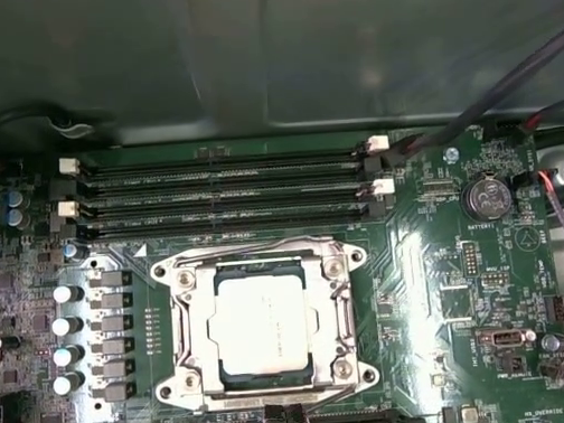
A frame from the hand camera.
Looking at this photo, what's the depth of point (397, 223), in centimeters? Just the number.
21.7
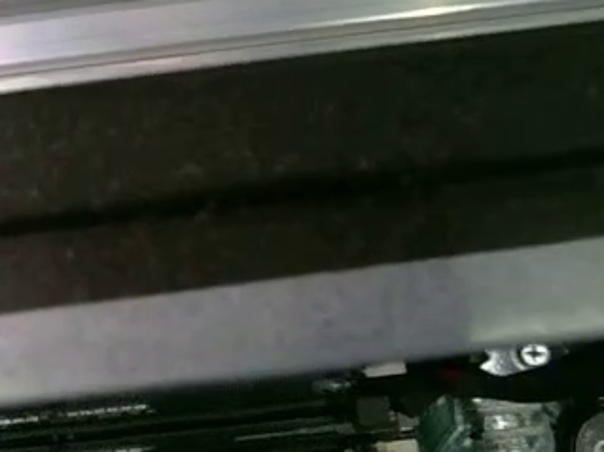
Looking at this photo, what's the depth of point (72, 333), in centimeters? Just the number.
4.2
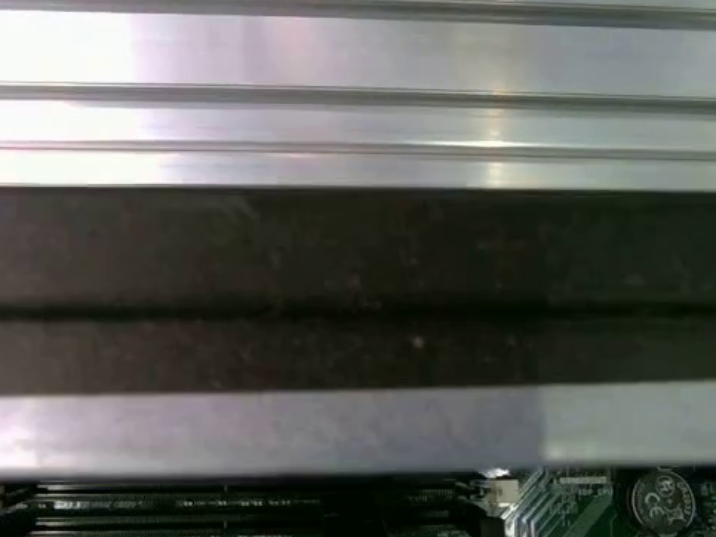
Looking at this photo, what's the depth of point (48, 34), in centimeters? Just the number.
21.7
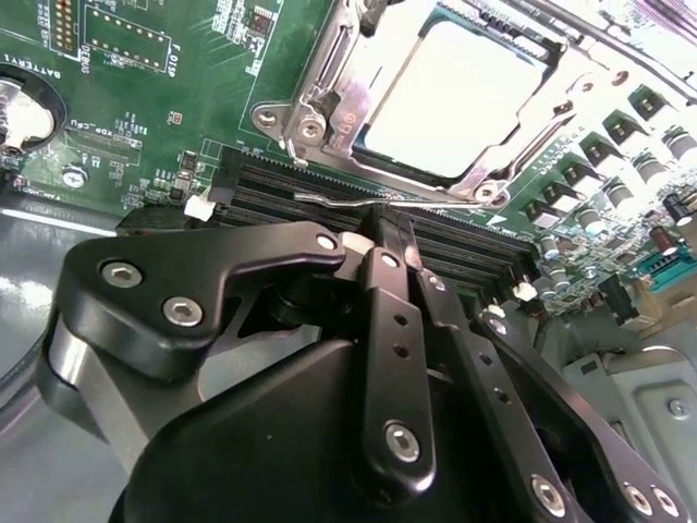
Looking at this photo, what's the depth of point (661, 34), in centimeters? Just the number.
12.1
